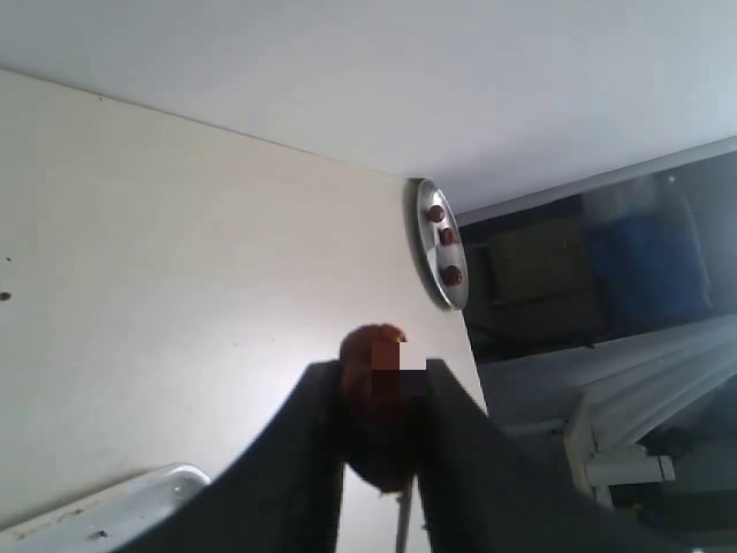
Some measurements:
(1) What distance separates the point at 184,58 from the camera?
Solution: roughly 32 cm
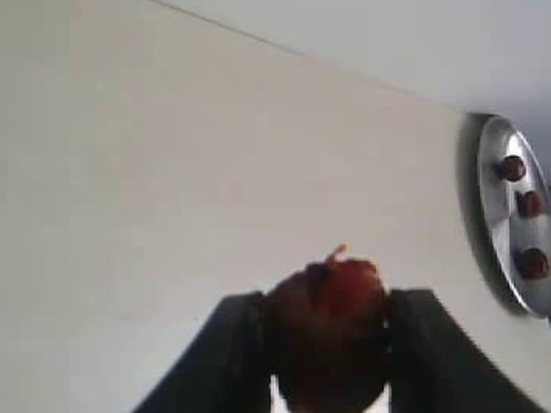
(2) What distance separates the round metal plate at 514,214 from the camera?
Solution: roughly 77 cm
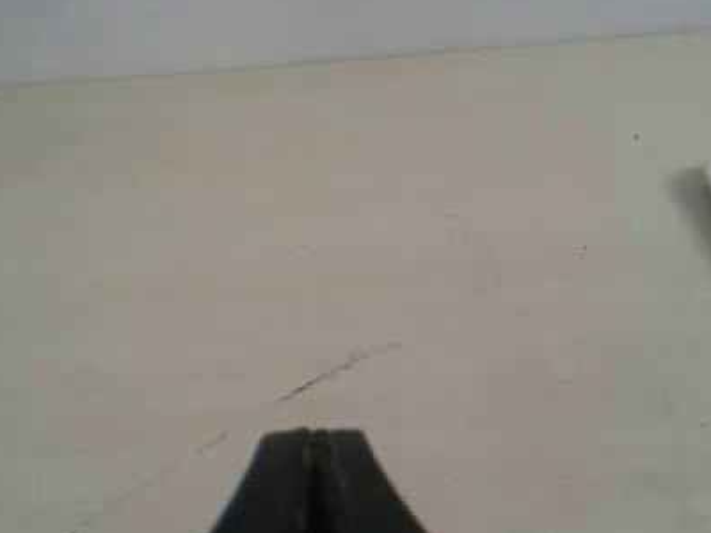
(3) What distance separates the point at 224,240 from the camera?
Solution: roughly 48 cm
